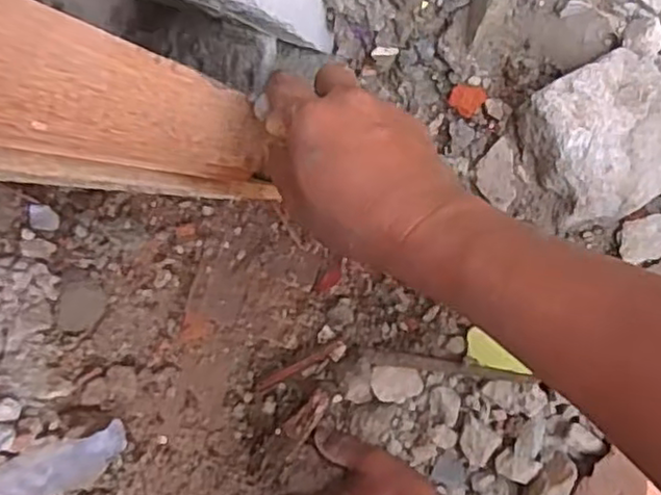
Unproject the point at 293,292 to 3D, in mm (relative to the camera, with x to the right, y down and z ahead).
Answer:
(-26, 36, 595)

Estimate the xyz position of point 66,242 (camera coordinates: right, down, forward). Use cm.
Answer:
(-21.4, -0.7, 62.9)

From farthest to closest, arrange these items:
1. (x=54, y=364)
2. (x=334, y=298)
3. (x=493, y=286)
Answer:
(x=54, y=364)
(x=334, y=298)
(x=493, y=286)

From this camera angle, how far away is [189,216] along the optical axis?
0.628 metres

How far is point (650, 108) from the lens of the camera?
1.458 feet

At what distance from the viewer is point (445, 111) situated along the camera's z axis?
0.526 metres

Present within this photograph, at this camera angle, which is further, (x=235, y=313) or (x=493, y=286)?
(x=235, y=313)

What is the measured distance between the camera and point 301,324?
59.3cm

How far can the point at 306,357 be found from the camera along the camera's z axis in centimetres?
59.2

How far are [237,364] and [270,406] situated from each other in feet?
0.164

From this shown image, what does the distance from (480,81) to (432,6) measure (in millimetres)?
67

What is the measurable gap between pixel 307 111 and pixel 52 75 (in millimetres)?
114

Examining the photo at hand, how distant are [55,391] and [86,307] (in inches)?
2.92

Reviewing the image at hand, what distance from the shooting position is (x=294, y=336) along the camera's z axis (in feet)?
1.950

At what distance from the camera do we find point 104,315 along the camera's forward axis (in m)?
0.645

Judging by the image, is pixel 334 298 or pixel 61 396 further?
pixel 61 396

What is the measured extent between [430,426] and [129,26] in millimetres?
410

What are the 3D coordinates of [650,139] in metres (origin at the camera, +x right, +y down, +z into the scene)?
(0.221, -0.075, 0.442)

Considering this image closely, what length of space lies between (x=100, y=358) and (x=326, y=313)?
0.207 meters

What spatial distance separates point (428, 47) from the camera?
1.647 feet

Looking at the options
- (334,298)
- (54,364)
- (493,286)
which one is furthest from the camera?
(54,364)

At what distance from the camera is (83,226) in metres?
0.627
